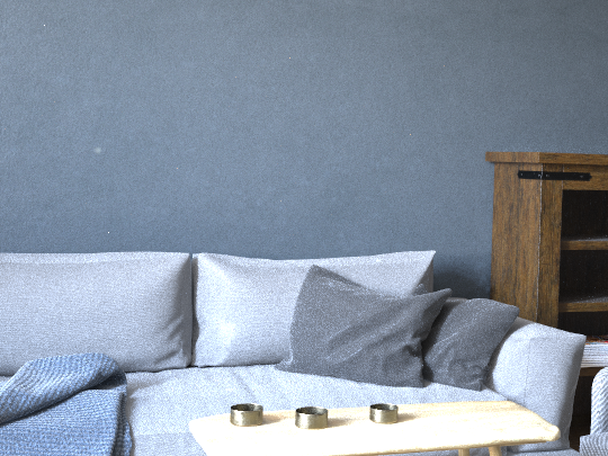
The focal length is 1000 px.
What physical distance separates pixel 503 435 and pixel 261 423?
0.52m

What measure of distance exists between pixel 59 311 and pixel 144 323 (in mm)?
265

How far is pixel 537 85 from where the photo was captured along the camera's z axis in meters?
3.98

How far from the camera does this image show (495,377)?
3181mm

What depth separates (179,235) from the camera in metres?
3.67

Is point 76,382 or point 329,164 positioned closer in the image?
point 76,382

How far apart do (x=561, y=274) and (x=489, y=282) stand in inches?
12.2

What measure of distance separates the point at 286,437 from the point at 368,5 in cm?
213

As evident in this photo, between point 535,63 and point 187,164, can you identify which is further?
point 535,63

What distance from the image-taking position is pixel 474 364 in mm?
3159

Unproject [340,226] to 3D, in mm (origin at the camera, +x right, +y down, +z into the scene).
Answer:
(141, -5, 3815)

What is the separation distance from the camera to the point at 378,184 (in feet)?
12.6

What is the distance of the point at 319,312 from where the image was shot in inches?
128

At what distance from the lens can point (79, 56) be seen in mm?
3535

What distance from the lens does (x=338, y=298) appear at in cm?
325

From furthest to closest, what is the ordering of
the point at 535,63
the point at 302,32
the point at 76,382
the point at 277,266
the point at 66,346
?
1. the point at 535,63
2. the point at 302,32
3. the point at 277,266
4. the point at 66,346
5. the point at 76,382

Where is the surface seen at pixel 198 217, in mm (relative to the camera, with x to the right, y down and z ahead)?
(-379, -38, 3679)

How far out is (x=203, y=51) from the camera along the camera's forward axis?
3637 millimetres

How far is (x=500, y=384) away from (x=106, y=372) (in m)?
1.21

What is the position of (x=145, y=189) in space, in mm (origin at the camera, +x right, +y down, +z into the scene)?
(-560, -138, 3626)

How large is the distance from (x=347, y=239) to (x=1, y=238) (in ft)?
4.03

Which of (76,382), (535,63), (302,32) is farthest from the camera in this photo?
(535,63)

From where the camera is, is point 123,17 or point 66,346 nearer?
point 66,346
